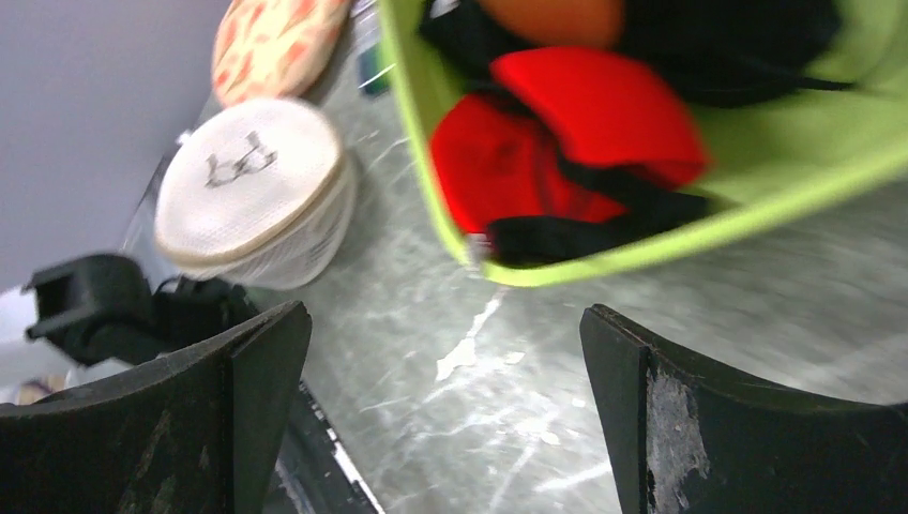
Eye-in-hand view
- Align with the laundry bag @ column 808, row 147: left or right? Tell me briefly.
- Going by the photo, right.
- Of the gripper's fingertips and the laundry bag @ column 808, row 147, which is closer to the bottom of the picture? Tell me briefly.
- The gripper's fingertips are closer to the bottom edge than the laundry bag @ column 808, row 147.
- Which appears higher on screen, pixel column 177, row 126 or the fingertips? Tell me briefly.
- Pixel column 177, row 126 is higher in the picture.
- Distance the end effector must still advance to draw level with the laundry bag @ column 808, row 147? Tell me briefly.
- Roughly 4.3 inches.
